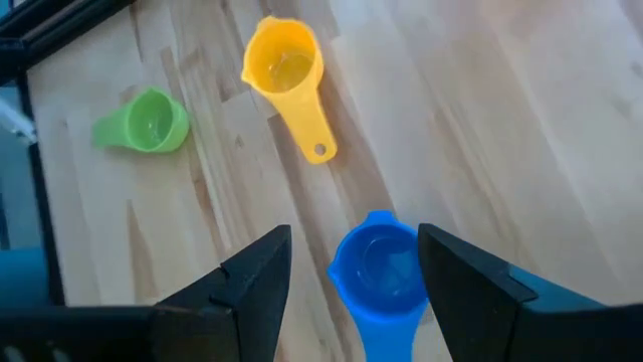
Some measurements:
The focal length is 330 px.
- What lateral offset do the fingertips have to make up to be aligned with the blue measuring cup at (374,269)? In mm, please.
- right by 29 mm
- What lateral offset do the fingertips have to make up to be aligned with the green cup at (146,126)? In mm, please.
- left by 213 mm
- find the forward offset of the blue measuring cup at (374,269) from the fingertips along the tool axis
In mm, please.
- 146 mm
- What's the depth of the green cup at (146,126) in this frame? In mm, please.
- 359 mm
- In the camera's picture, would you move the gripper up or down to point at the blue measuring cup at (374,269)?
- down
